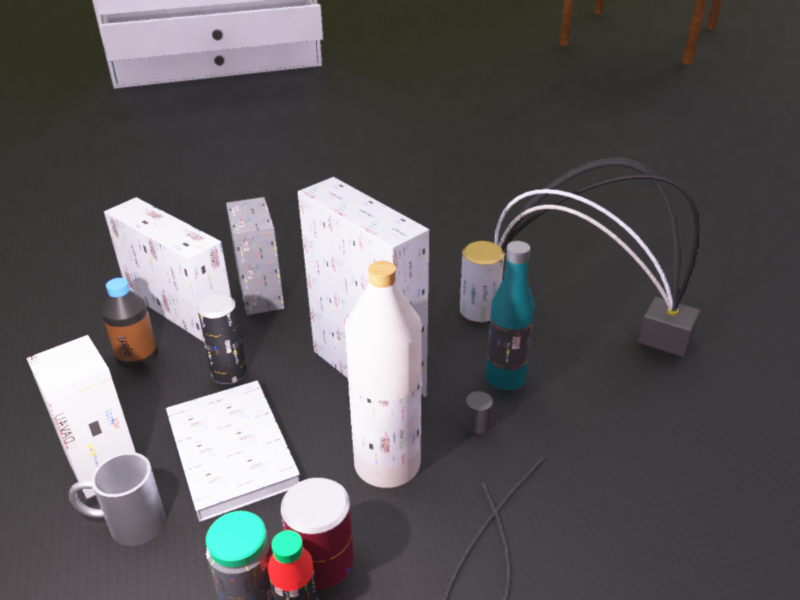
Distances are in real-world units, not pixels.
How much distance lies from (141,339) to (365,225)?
42.5 cm

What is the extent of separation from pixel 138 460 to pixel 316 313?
13.33 inches

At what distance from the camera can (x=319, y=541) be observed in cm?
79.1

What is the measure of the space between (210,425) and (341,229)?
12.80 inches

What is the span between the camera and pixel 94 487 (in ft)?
2.794

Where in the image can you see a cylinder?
[478, 412]

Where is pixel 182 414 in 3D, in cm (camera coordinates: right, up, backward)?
(-30.2, -15.9, -103.9)

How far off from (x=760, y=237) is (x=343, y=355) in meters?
0.867

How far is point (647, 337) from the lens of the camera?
3.848 feet

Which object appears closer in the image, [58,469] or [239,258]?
[58,469]

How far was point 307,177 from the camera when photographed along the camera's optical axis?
5.425ft

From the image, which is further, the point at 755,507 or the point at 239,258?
the point at 239,258

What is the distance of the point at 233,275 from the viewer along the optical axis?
135.1cm

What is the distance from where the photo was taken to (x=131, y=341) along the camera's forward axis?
44.10 inches

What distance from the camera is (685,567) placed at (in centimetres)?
86.5

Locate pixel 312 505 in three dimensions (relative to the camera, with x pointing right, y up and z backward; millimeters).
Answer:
(-94, -221, -806)

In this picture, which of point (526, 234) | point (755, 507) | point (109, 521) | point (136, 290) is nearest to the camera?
point (109, 521)

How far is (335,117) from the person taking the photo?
1.918m
